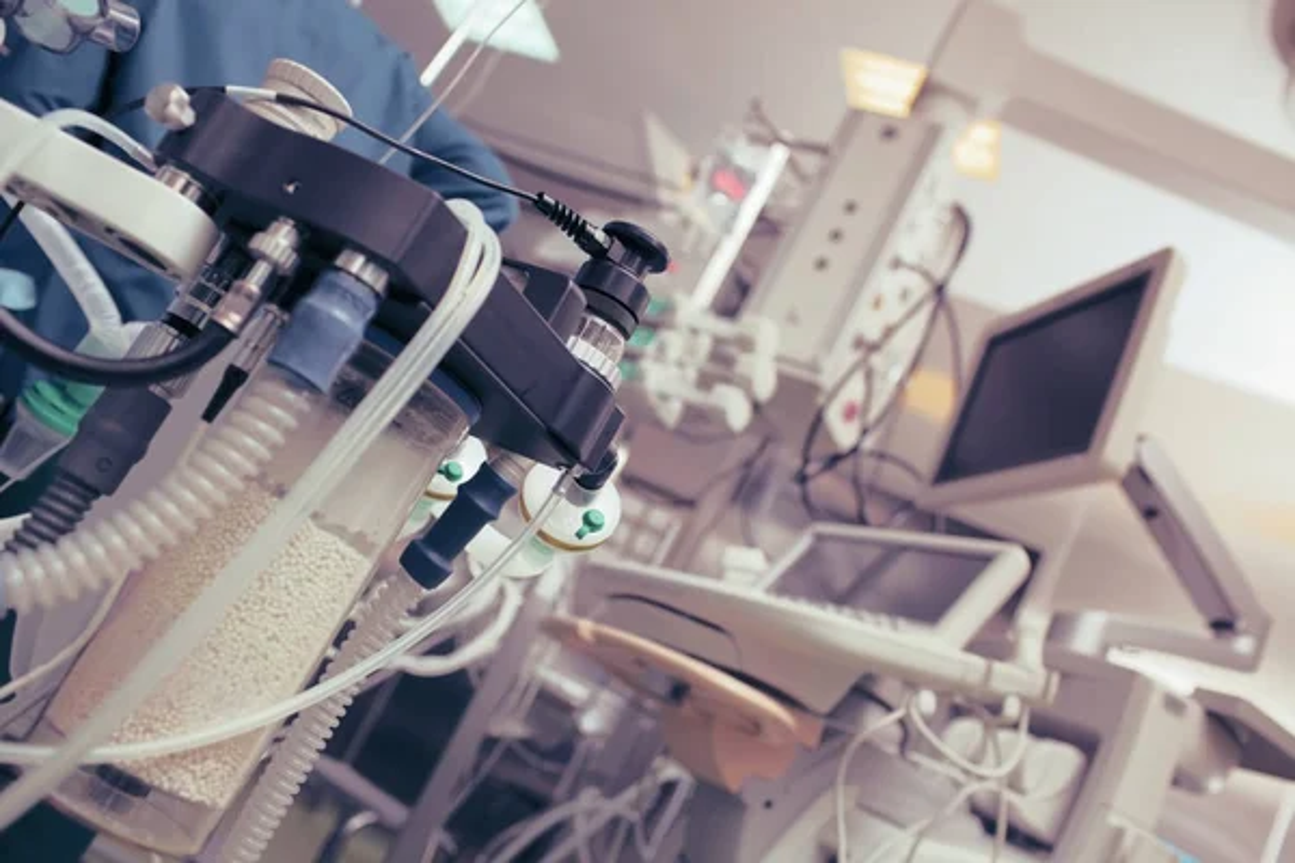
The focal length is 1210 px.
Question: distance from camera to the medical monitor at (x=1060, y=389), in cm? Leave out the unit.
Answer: 133.8

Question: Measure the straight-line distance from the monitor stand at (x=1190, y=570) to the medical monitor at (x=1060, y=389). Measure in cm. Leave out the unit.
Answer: 24.1

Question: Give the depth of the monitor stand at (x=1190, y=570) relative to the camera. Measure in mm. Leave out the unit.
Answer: 1323

